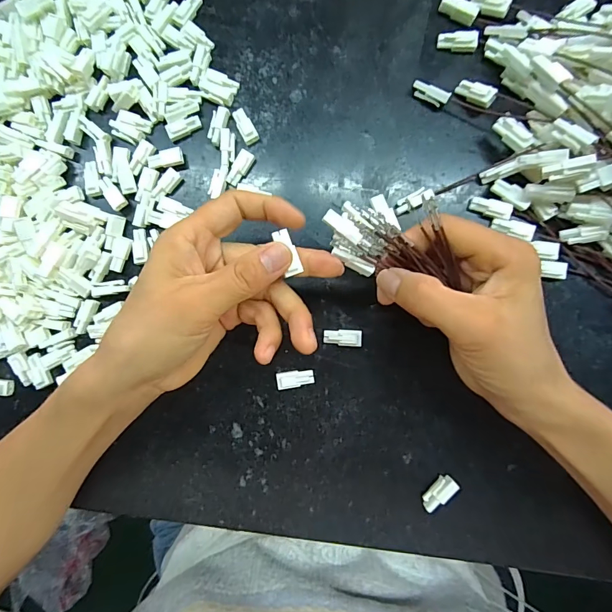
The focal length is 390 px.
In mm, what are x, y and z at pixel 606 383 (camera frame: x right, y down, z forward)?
(192, 49, 272)

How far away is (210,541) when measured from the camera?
1.191ft

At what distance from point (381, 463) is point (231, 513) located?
10.8 cm

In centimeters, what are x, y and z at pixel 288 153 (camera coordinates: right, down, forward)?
(-1.3, -10.9, 27.2)

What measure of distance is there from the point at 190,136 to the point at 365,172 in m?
0.13

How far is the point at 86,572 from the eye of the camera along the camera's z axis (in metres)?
1.00

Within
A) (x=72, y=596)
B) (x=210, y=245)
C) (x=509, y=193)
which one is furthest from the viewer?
(x=72, y=596)

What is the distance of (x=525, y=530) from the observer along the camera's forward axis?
27.5 cm

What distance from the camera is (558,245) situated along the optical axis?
0.26 meters

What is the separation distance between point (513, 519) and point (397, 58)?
321mm

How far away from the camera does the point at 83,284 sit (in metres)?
0.26

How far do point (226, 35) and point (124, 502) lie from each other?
0.34 m

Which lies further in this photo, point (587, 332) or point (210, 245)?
point (587, 332)

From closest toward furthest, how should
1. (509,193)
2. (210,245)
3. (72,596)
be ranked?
(210,245) < (509,193) < (72,596)

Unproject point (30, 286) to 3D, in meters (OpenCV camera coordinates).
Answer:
(-0.196, -0.014, 0.261)

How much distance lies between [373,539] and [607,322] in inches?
8.23

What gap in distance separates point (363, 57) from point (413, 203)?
112 mm

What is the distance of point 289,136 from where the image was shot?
27.3cm

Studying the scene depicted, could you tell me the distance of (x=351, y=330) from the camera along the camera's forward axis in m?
0.27

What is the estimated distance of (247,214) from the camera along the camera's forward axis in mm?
213

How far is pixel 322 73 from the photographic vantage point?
0.27 meters

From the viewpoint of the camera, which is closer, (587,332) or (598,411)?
(598,411)

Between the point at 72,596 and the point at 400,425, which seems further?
the point at 72,596
